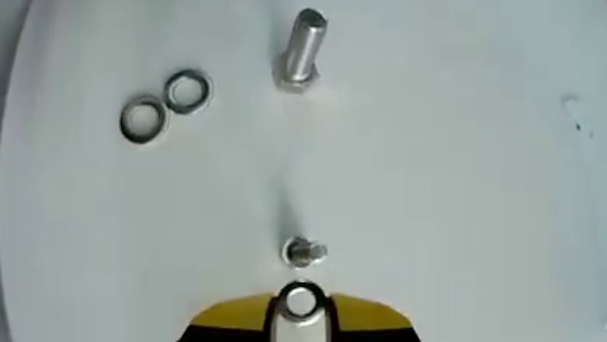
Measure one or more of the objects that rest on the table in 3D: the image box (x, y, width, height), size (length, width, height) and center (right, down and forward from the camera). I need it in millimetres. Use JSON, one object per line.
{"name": "silver metal bolt", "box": [276, 8, 52, 85], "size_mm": [28, 22, 67], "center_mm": [0, -73, 207]}

